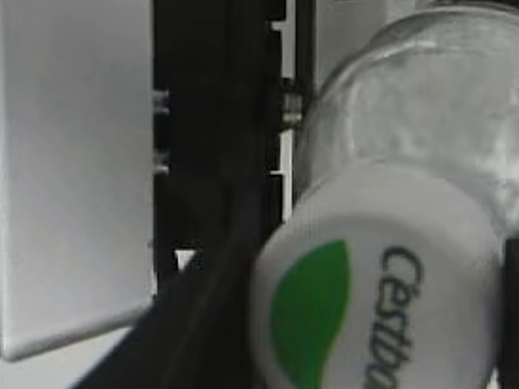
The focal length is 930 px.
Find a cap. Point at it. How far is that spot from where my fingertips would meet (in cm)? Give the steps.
Where the fingertips would meet: pixel (380, 308), depth ≈ 12.1 cm
Cap: pixel (375, 329), depth ≈ 10.8 cm
Ahead = object depth - fingertip depth = 10.8 - 12.1 = -1.3 cm
Right of the fingertips ≈ 0.0 cm
Down from the fingertips ≈ 0.0 cm
Distance = √(ahead² + right² + down²) = √((-1.3)² + 0.0² + 0.0²) = 1.3 cm
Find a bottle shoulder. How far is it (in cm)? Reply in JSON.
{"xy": [480, 99], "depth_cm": 16.8}
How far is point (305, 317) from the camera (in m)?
0.108
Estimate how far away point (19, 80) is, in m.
0.126
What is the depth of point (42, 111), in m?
0.128
